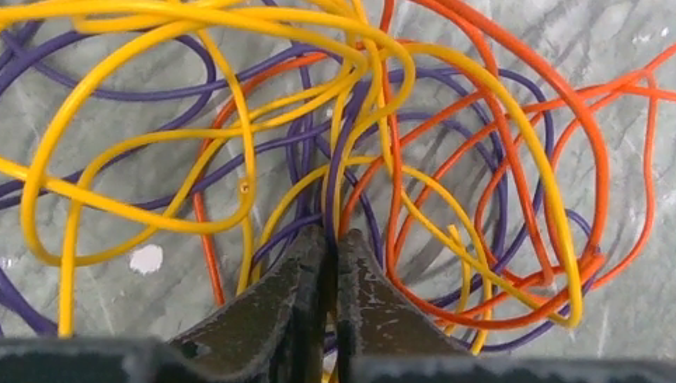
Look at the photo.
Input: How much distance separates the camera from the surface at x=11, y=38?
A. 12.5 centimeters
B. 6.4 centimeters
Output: A
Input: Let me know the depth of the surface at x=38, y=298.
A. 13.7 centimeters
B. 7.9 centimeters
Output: A
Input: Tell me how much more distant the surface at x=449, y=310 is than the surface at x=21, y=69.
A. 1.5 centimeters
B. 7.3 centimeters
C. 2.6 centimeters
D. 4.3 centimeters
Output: D
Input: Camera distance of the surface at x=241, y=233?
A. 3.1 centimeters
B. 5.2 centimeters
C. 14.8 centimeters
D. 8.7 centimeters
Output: C
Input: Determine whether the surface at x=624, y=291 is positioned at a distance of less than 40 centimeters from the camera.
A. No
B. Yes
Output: B
